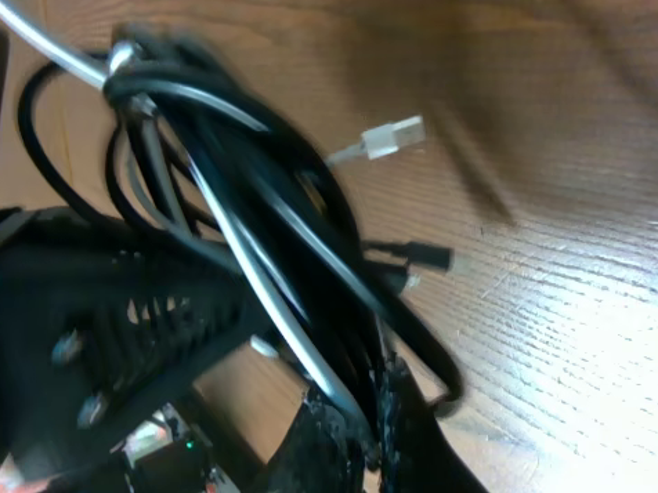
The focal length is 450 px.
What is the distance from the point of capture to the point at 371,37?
22.6 cm

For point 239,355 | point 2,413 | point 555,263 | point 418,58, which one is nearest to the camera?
point 2,413

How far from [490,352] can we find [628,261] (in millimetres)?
76

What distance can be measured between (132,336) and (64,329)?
17mm

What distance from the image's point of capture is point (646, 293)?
0.151 meters

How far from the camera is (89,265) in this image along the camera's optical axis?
0.133m

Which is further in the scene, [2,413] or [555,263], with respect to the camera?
[555,263]

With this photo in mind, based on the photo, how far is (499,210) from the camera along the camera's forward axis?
189 millimetres

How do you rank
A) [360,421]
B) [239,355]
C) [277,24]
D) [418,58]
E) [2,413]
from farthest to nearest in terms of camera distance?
1. [239,355]
2. [277,24]
3. [418,58]
4. [2,413]
5. [360,421]

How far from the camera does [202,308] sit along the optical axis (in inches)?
5.46

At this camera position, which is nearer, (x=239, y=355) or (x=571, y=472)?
(x=571, y=472)

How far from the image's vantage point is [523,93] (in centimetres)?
17.1

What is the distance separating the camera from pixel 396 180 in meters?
0.231

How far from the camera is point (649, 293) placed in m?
0.150

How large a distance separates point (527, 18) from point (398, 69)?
6.6 centimetres

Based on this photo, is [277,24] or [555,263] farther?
[277,24]

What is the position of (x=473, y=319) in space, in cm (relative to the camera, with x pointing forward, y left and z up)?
(21.0, -6.9, -3.5)

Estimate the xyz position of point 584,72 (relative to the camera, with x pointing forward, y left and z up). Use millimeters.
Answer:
(153, -90, 62)

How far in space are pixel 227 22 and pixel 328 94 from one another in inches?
4.93

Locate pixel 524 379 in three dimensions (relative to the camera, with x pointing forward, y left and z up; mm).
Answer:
(195, -87, -59)

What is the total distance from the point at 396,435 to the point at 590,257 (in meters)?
0.133

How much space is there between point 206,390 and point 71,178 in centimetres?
53.9

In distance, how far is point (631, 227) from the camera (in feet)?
0.494
